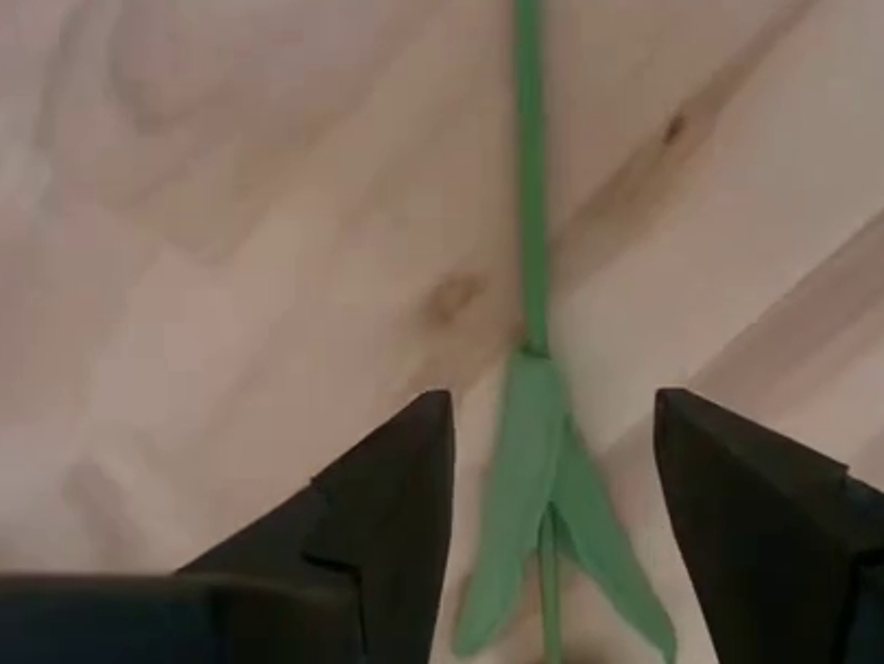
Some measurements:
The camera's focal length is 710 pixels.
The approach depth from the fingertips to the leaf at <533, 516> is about 4.5 cm.
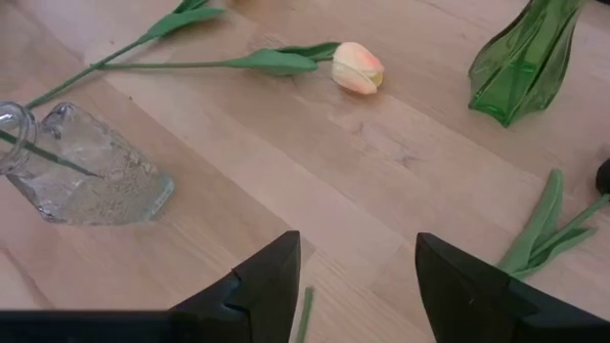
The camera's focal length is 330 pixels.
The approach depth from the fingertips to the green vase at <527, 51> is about 12.8 cm.
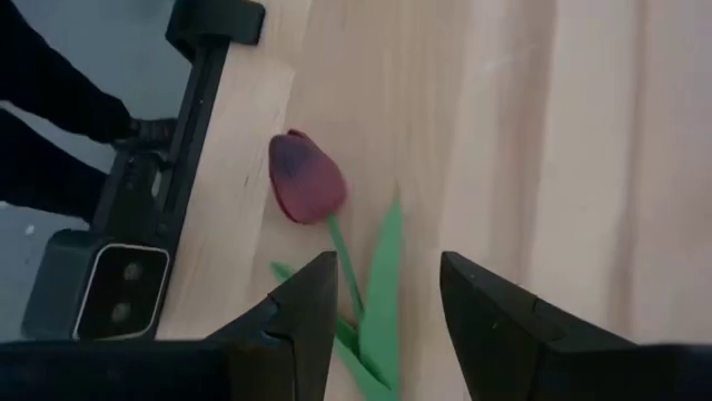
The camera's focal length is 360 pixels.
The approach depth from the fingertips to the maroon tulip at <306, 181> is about 6.3 cm.
